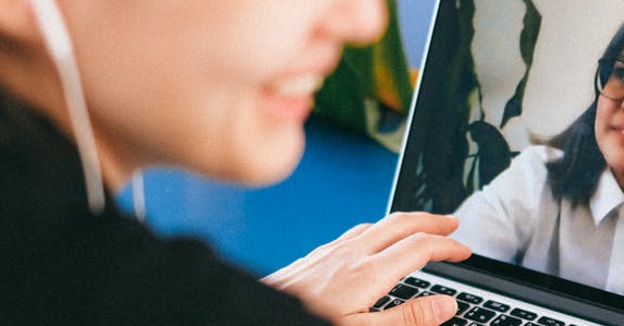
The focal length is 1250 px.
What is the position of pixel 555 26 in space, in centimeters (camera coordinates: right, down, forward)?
(19, -11, 98)

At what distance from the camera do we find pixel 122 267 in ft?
1.29

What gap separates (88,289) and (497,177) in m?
0.64

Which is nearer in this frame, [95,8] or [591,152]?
[95,8]

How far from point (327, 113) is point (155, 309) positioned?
928mm

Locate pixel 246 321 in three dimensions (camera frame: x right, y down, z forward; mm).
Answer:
(-20, 49, 386)

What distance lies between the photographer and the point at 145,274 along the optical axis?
39cm

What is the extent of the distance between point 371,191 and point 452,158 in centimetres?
16

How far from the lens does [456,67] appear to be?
1031 millimetres

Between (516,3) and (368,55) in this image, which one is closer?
(516,3)

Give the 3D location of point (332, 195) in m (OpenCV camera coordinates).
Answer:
(0.02, 0.03, 1.17)

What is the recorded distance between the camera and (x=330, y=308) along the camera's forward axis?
877 millimetres

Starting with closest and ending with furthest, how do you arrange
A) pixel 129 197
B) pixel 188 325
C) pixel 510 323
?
pixel 188 325
pixel 510 323
pixel 129 197

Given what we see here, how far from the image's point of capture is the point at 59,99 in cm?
47

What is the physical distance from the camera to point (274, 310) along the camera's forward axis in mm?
396

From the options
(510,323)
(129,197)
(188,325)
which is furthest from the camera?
(129,197)

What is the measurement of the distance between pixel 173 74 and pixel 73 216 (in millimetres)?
63

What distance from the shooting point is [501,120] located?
3.28ft

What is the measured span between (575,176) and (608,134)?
1.6 inches

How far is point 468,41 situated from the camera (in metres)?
1.03

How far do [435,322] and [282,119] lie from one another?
1.46ft

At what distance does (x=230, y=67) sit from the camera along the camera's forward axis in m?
0.44

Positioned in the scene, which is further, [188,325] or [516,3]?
[516,3]
